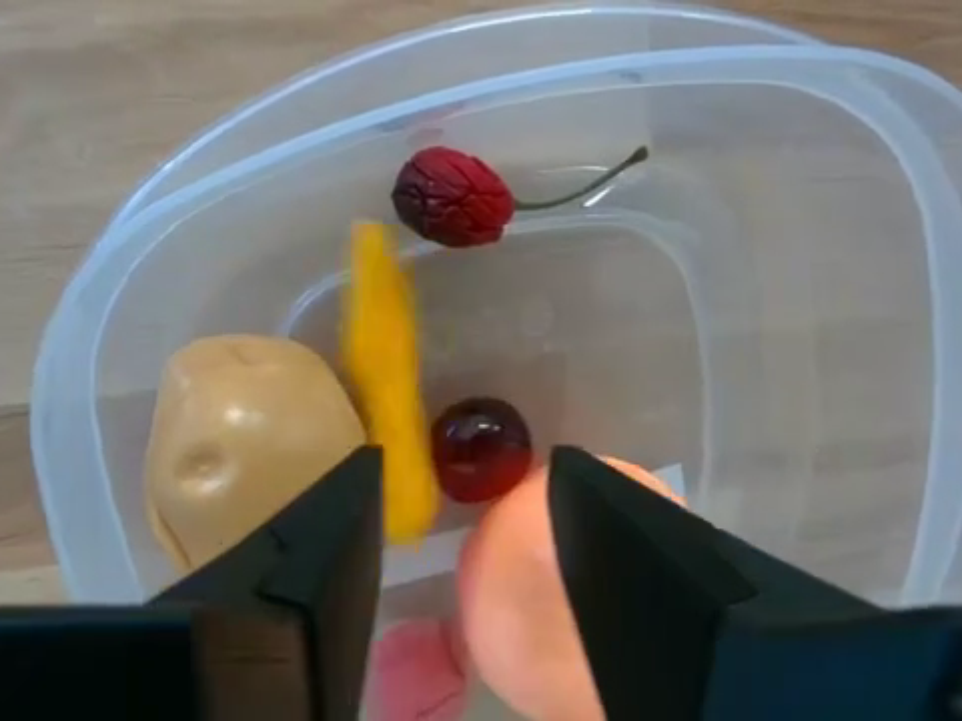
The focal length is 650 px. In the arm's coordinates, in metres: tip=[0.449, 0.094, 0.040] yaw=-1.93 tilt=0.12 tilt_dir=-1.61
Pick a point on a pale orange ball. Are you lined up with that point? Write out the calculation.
Pale orange ball: pixel (506, 581)
Where the gripper would land: (451, 412)
Offset right in the picture ≈ 0.007 m
Offset up in the picture ≈ -0.028 m
Picture right, in the arm's axes = (cos(yaw), sin(yaw)) = (cos(-1.93), sin(-1.93)) = (-0.352, -0.936)
Picture up, in the arm's axes = (-sin(yaw), cos(yaw)) = (0.936, -0.352)
Move = offset right × picture right + offset up × picture up = 0.007 × (-0.352, -0.936) + (-0.028) × (0.936, -0.352) = (-0.029, 0.003) m
New position = tip + move = (0.449, 0.094) + (-0.029, 0.003) = (0.420, 0.097) m
Length of the move = √((-0.029)² + 0.003²) = 0.029 m
Lined up (within 0.02 m)? 0.029 ≥ 0.02, so no
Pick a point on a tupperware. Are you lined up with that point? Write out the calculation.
Tupperware: pixel (95, 341)
Where the gripper would land: (451, 412)
Offset right in the picture ≈ -0.077 m
Offset up in the picture ≈ 0.013 m
Picture right, in the arm's axes = (cos(yaw), sin(yaw)) = (cos(-1.93), sin(-1.93)) = (-0.352, -0.936)
Picture up, in the arm's axes = (-sin(yaw), cos(yaw)) = (0.936, -0.352)
Move = offset right × picture right + offset up × picture up = -0.077 × (-0.352, -0.936) + 0.013 × (0.936, -0.352) = (0.039, 0.067) m
New position = tip + move = (0.449, 0.094) + (0.039, 0.067) = (0.488, 0.161) m
Length of the move = √(0.039² + 0.067²) = 0.078 m
Lined up (within 0.02 m)? 0.078 ≥ 0.02, so no
